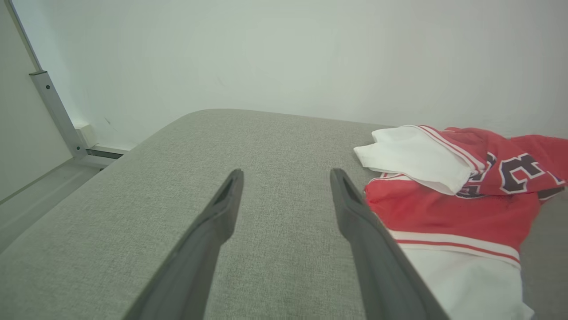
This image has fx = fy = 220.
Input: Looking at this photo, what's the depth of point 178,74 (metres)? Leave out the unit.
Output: 0.642
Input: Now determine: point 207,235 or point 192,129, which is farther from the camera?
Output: point 192,129
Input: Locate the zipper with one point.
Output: not in frame
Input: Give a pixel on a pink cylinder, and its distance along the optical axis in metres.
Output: no pink cylinder in this image
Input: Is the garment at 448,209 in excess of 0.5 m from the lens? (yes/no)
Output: no
